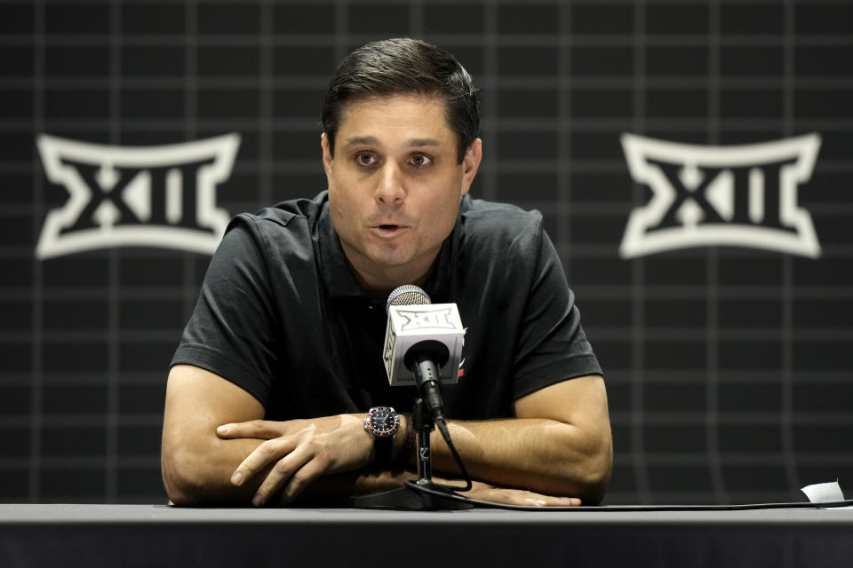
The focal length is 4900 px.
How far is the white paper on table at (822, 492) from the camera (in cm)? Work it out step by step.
Opposite edges: (804, 495), (842, 490)
Real span across the view ≈ 4.3 cm
Span in pixels = sqrt((842 - 804)^2 + (495 - 490)^2) = 38 px
Depth = focal length * real span / span in pixels = 4900 * 4.3 / 38 = 554.5 cm
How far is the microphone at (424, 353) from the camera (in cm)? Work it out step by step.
Opposite edges: (445, 303), (436, 423)
Real span across the view ≈ 13.3 cm
Span in pixels = sqrt((445 - 436)^2 + (423 - 303)^2) = 120 px
Depth = focal length * real span / span in pixels = 4900 * 13.3 / 120 = 543.1 cm
